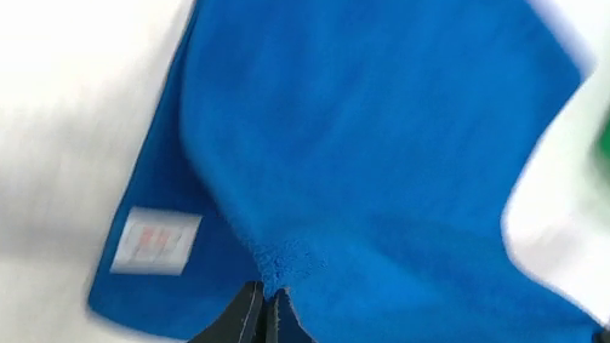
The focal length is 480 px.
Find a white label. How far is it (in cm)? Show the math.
Position in the image: (158, 236)
Edge pixels: (120, 239), (190, 247)
Size in the image = √((190 − 120)² + (247 − 239)²) = 70 px
Real size ≈ 3.5 cm
Distance = focal length × real size / size in the image = 480 × 3.5 / 70 = 24.0 cm
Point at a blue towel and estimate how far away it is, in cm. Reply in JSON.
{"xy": [360, 99], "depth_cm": 27.4}
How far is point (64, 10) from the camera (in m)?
0.18
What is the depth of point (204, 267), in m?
0.25
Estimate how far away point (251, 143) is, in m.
0.24
